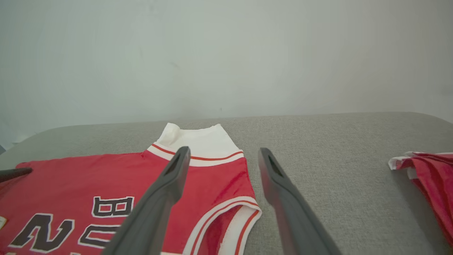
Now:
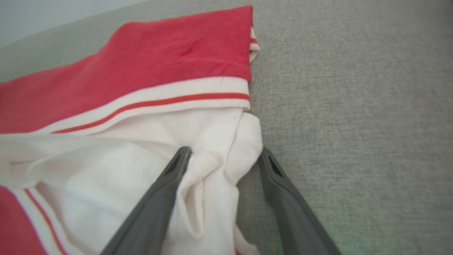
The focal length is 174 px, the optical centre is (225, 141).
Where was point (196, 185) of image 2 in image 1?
out of view
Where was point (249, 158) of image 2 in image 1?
out of view
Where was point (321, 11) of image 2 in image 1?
[302, 175]
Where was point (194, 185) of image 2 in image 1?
out of view
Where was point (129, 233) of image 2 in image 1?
on the gripper
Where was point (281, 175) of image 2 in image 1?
on the gripper
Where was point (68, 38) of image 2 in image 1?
[111, 149]
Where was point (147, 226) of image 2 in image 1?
on the gripper
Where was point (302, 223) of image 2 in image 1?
on the gripper
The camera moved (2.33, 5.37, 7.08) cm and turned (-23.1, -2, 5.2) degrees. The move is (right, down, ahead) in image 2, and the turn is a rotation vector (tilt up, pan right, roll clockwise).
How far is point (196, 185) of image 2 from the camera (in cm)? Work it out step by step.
Match in image 1: out of view, so can't triangulate
Estimated depth ≈ 8.4 cm
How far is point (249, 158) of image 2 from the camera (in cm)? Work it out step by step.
Match in image 1: out of view, so can't triangulate
Estimated depth ≈ 8.8 cm
